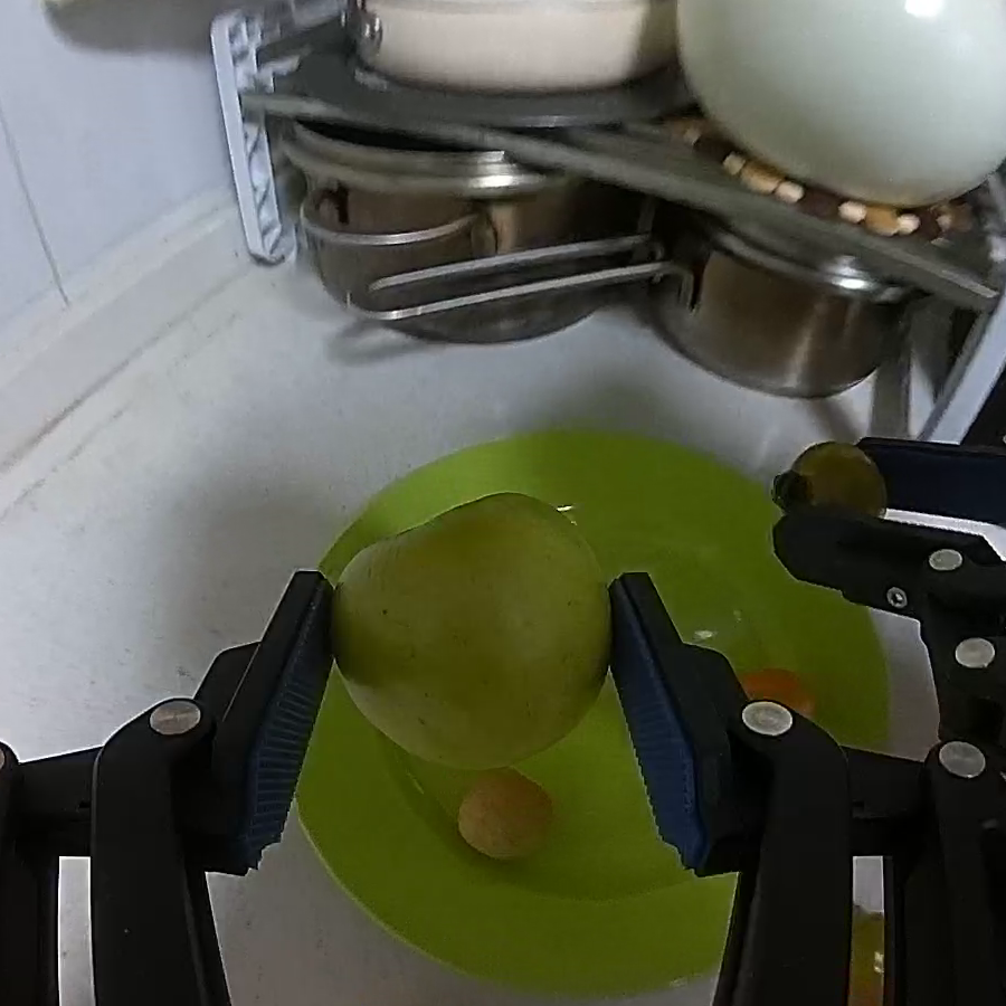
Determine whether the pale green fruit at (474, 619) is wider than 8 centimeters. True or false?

False.

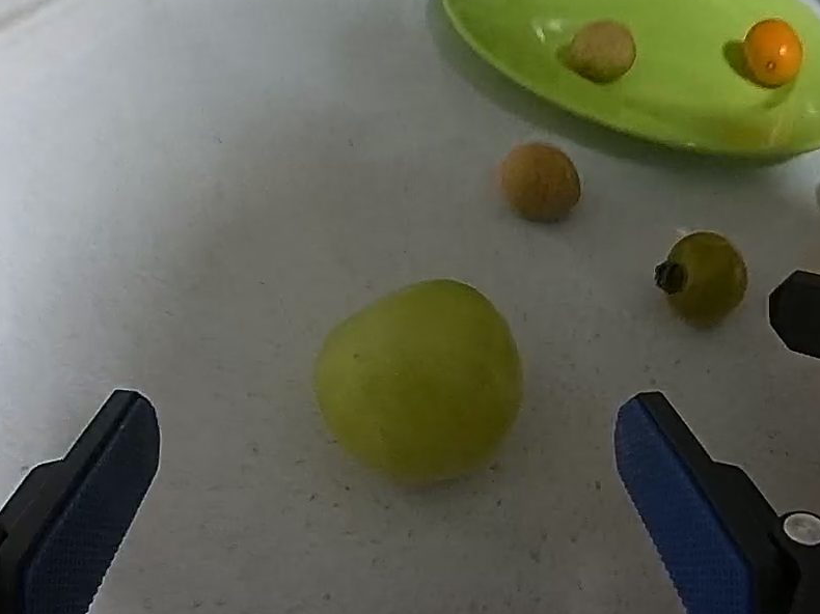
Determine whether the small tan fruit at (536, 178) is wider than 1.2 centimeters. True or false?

True.

